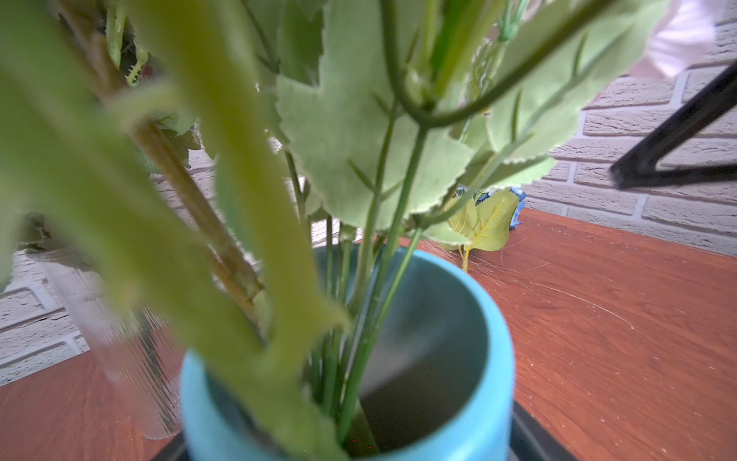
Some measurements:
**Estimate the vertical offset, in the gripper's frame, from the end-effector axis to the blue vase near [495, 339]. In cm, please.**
Up: 3.4 centimeters.

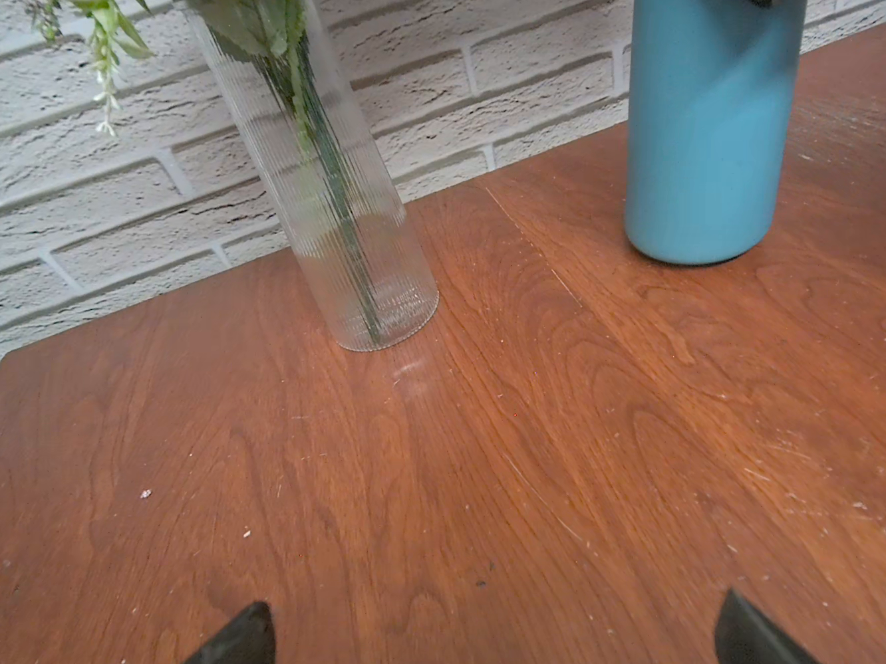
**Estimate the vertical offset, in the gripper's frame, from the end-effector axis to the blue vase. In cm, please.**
Up: 8.0 centimeters.

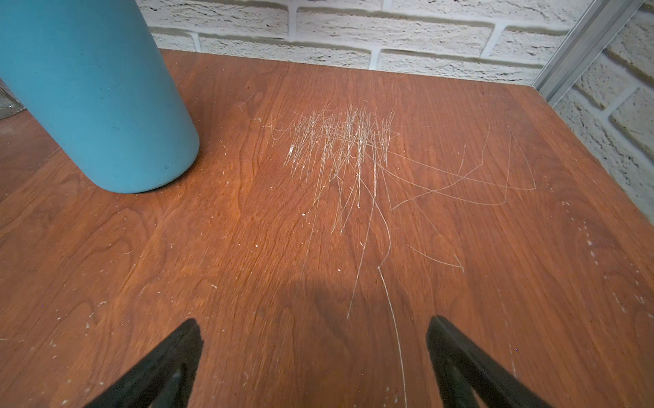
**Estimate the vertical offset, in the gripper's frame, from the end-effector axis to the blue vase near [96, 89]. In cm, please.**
Up: 8.2 centimeters.

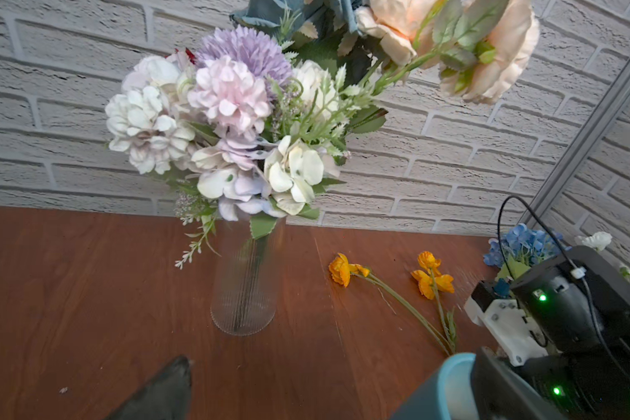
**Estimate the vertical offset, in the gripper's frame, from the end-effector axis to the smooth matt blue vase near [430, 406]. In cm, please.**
Down: 6.5 centimeters.

